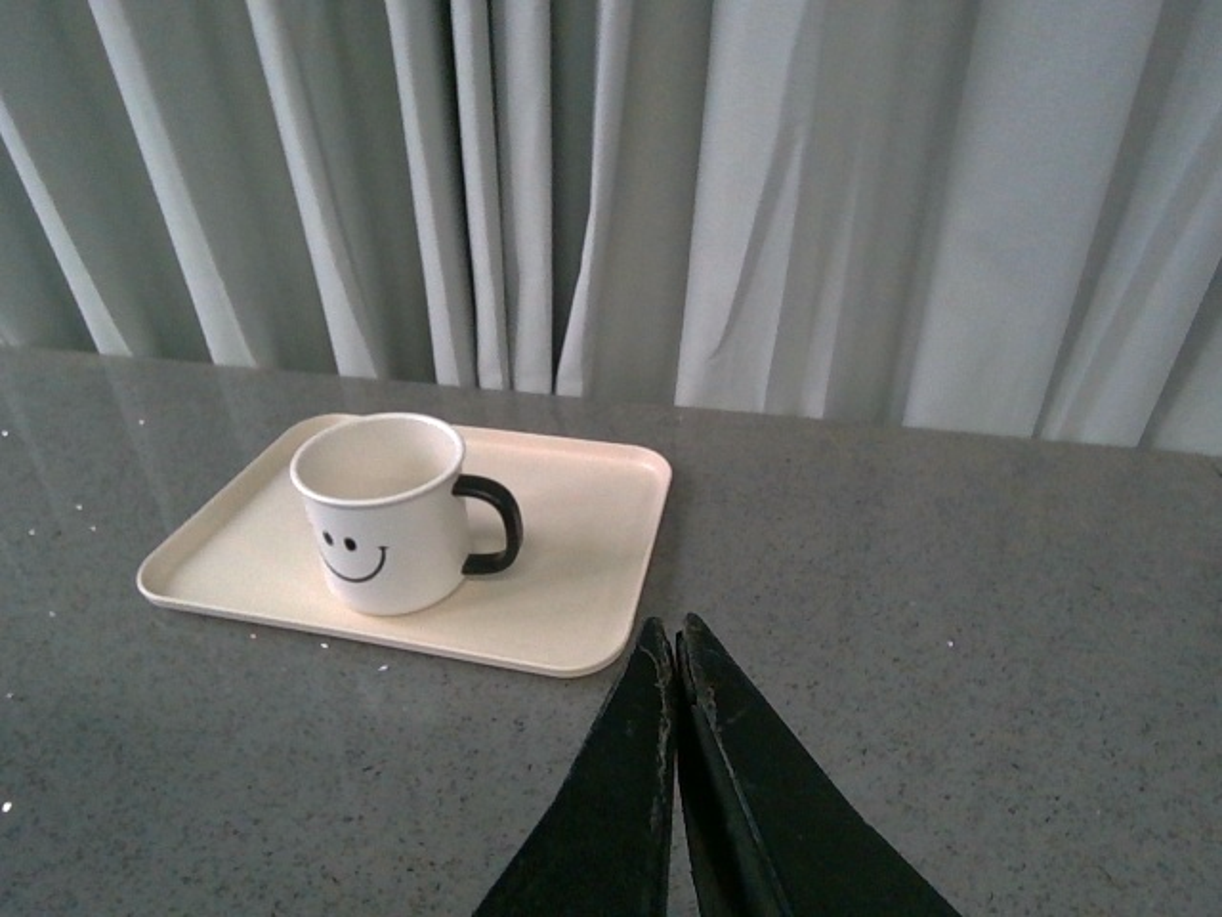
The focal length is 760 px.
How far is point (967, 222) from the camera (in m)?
0.525
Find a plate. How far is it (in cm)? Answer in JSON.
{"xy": [554, 616], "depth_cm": 44.4}
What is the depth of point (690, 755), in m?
0.085
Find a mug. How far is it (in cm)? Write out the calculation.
Pixel: (379, 478)
Edges: (378, 416), (440, 598)
Span in the image = sqrt((440 - 378)**2 + (598 - 416)**2) = 192 px
Physical span ~ 11.7 cm
Distance = focal length * physical span / span in the image = 760 * 11.7 / 192 = 46.3 cm
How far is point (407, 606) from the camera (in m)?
0.437
